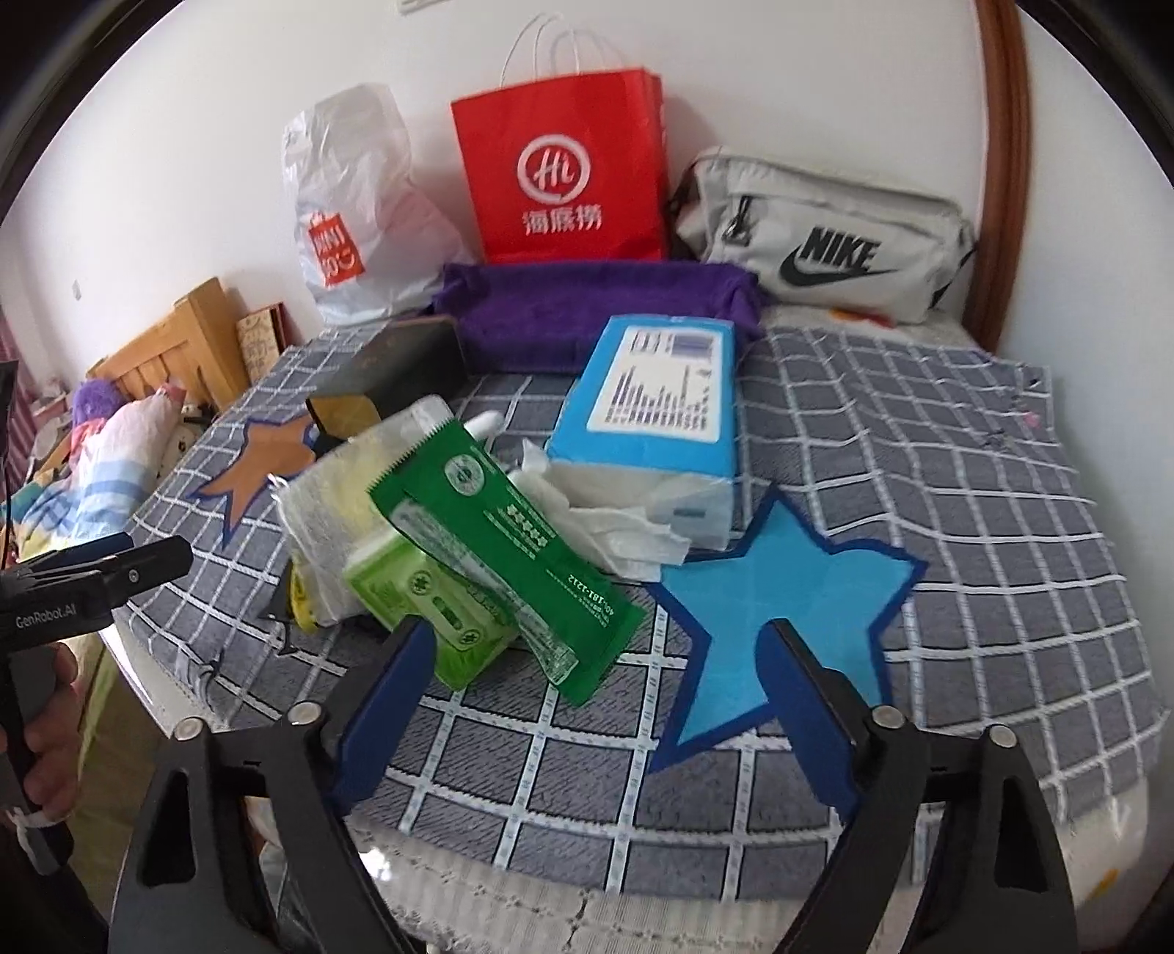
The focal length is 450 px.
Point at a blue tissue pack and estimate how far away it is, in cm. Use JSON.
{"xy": [660, 396], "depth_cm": 22.9}
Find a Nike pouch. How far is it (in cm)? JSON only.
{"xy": [829, 243], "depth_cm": 37.8}
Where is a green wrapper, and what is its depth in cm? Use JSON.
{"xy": [507, 535], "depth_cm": 17.7}
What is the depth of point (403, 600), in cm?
15.8
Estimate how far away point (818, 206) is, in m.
0.364
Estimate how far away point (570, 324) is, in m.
0.421
